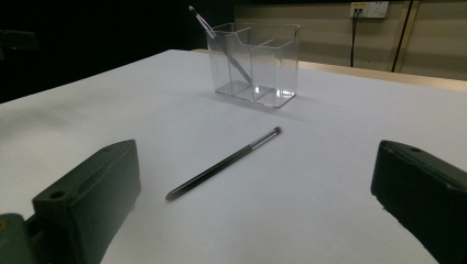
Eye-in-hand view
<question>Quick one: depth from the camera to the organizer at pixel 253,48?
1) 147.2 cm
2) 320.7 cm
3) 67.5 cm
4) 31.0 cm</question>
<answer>4)</answer>
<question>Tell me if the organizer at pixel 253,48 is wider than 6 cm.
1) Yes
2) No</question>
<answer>1)</answer>
